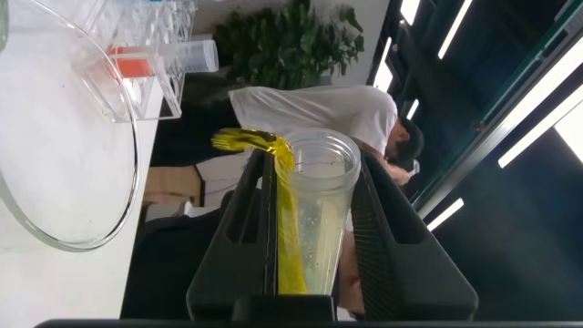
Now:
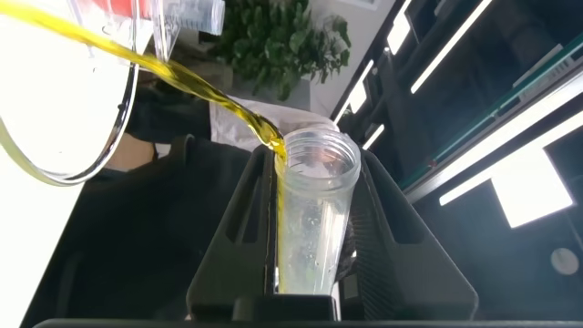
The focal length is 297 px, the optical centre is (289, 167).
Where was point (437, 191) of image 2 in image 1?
[494, 154]
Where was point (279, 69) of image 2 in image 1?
[297, 74]
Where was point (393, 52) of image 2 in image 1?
[410, 22]
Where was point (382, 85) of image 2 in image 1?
[406, 59]
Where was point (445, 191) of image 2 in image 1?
[503, 152]
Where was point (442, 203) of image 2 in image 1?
[502, 165]
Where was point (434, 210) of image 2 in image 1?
[495, 172]
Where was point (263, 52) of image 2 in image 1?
[278, 61]
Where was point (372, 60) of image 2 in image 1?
[389, 37]
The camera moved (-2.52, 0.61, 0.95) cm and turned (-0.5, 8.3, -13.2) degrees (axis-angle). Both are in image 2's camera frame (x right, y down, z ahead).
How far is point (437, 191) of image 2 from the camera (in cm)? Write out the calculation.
Same point in image 1: (494, 154)
Lens distortion: small
Corrected for the turn = (494, 154) rotated by (0.5, -8.3, 13.2) degrees = (434, 191)
Shift in x = 434 - 437 = -3 px, too small to triangulate
Depth: about 396.3 cm
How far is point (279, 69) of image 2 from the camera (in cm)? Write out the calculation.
Same point in image 1: (297, 74)
Lens distortion: small
Corrected for the turn = (297, 74) rotated by (0.5, -8.3, 13.2) degrees = (276, 70)
Shift in x = 276 - 279 = -3 px, too small to triangulate
Depth: about 292.5 cm
